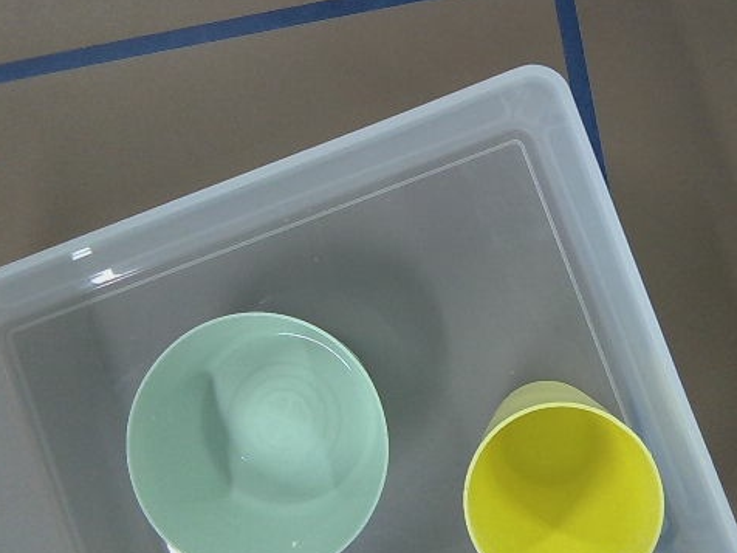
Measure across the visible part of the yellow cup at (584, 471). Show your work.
Physical size ≈ 7.9 cm
Edge pixels: (468, 471), (657, 471)
Size in the image = 657 - 468 = 189 px
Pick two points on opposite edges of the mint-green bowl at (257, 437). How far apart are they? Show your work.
Physical size ≈ 12.0 cm
Edge pixels: (127, 437), (386, 437)
Size in the image = 386 - 127 = 259 px
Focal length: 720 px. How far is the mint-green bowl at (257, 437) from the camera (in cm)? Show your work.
Depth = focal length × physical size / size in the image = 720 × 12.0 / 259 = 33.4 cm
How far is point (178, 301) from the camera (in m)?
0.374
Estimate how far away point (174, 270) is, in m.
0.374
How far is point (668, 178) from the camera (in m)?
0.364
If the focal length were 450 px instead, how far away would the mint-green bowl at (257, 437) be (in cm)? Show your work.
Depth = focal length × physical size / size in the image = 450 × 12.0 / 259 = 20.8 cm
